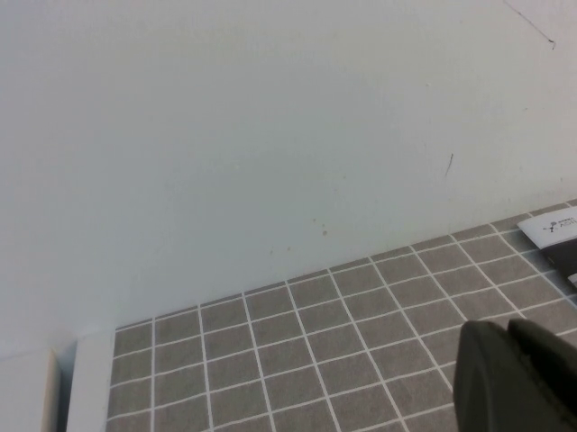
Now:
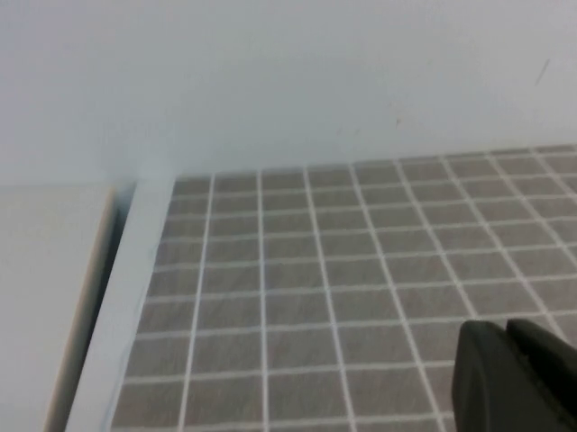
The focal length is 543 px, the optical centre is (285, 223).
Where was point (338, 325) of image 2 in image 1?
out of view
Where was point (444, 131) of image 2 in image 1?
[367, 235]
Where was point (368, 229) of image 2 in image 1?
[311, 360]
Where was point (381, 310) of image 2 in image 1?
out of view
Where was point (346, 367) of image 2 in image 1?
out of view
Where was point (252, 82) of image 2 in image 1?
[176, 228]
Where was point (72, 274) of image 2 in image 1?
out of view
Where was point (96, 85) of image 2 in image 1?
[19, 261]
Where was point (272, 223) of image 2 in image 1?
[218, 369]
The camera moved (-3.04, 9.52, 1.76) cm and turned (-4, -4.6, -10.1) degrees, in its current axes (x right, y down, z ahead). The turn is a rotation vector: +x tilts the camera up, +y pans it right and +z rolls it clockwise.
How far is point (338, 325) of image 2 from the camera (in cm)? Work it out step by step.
Match in image 1: out of view, so can't triangulate
Depth ≈ 39.7 cm
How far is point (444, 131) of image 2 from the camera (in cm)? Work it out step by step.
Match in image 1: (367, 235)
Lens distortion: small
Corrected for the turn = (367, 235) rotated by (4, 4.6, 10.1) degrees = (412, 215)
Parallax in y = 215 - 131 = 84 px
Pixels from centre = 215 - 223 = -8 px
Depth = (focal length · move down - pixels from centre · move ahead) / parallax = (543 · 9.52 - (-8) · 1.76) / 84 = (5169.36 - (-14.08)) / 84 = 5183.44 / 84 = 61.7 cm
